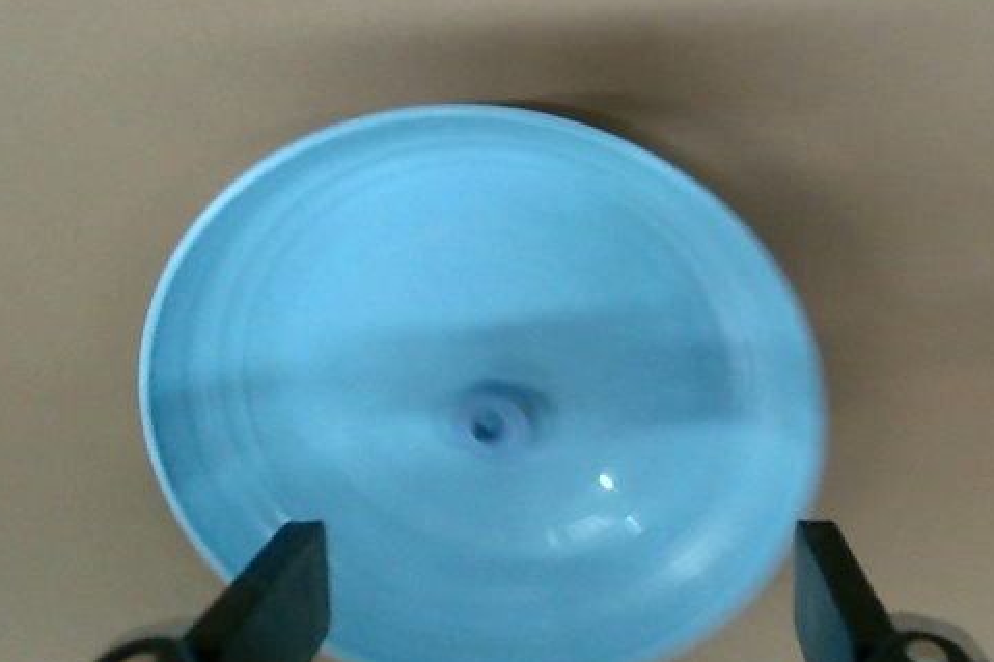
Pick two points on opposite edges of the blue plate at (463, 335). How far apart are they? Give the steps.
Real size ≈ 19.3 cm
Opposite edges: (214, 203), (756, 590)
Size in pixels = √((756 − 214)² + (590 − 203)²) = 666 px
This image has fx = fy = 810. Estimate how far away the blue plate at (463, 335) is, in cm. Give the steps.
Distance from the camera = focal length × real size / size in pixels = 810 × 19.3 / 666 = 23.5 cm
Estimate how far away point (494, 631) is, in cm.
26.7
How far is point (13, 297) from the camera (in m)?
0.242
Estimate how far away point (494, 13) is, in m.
0.217
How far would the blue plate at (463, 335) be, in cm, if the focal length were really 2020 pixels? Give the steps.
Distance from the camera = focal length × real size / size in pixels = 2020 × 19.3 / 666 = 58.5 cm
